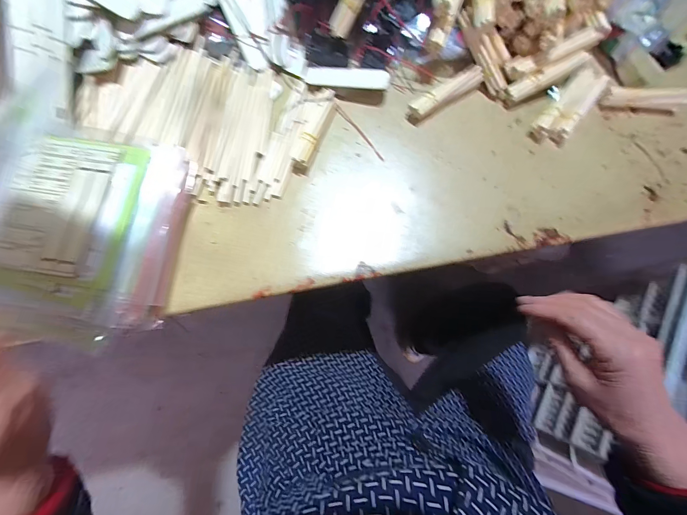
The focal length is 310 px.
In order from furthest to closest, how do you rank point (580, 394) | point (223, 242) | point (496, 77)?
point (496, 77) > point (223, 242) > point (580, 394)

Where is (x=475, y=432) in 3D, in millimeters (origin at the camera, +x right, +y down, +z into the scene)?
(170, 226, 398)

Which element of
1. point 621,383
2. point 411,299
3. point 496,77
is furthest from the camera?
point 411,299

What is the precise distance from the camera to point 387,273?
0.336m

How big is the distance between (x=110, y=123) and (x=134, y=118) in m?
0.027

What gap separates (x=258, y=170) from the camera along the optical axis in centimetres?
35.8

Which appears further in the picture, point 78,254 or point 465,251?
point 465,251

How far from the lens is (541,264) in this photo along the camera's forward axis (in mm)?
827

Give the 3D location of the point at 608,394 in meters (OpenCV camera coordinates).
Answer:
(0.206, 0.106, 0.238)

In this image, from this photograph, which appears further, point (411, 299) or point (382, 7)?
point (411, 299)

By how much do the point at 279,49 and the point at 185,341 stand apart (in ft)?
3.166

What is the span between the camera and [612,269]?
2.171 ft

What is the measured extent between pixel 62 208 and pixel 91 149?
0.065 metres

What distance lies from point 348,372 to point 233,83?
1.411 ft

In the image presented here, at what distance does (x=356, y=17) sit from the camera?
0.366 meters

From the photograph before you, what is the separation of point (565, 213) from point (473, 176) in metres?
0.116

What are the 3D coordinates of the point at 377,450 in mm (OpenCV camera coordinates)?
(39, 225, 359)

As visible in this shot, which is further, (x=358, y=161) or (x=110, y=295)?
(x=358, y=161)

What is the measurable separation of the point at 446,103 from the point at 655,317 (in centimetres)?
47.1

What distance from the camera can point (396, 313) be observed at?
1000 millimetres

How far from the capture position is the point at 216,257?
0.333 m

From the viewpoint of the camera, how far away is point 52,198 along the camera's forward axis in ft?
0.923

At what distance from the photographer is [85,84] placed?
35.7 cm
